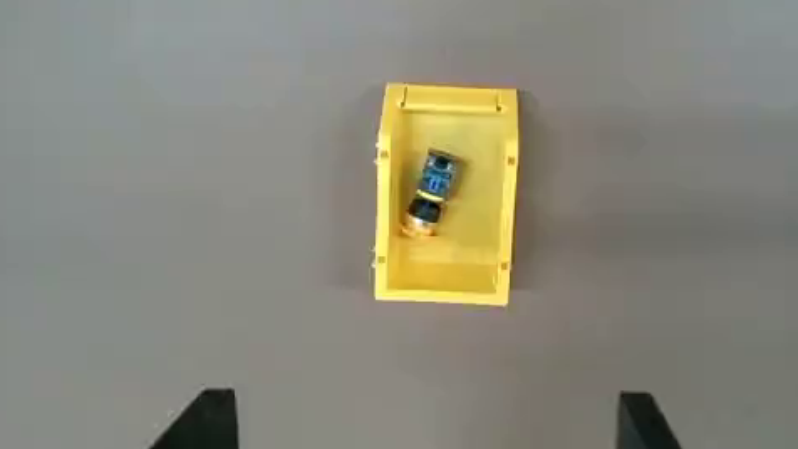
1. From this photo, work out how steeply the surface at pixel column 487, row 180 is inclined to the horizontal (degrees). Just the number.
2
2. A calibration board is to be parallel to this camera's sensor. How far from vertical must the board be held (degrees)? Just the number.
75
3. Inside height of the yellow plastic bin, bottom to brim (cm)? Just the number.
7
